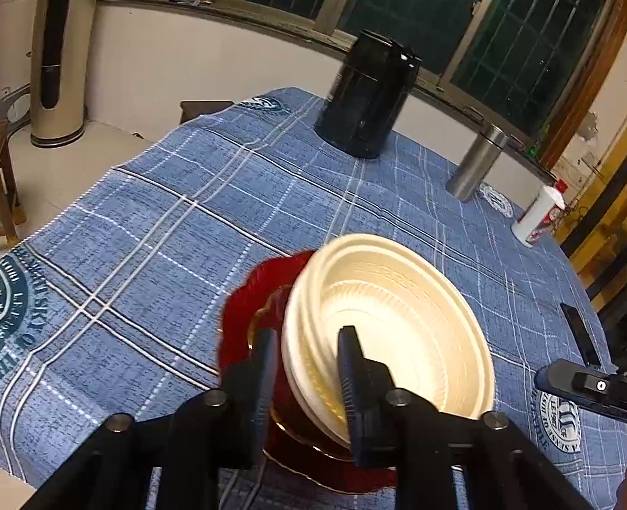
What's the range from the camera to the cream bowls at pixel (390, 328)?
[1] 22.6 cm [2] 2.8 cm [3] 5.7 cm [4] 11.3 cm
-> 1
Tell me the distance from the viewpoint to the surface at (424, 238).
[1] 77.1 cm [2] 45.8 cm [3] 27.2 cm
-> 2
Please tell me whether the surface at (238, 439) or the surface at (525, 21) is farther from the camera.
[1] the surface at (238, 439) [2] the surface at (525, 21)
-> 2
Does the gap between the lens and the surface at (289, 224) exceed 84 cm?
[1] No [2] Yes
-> 1
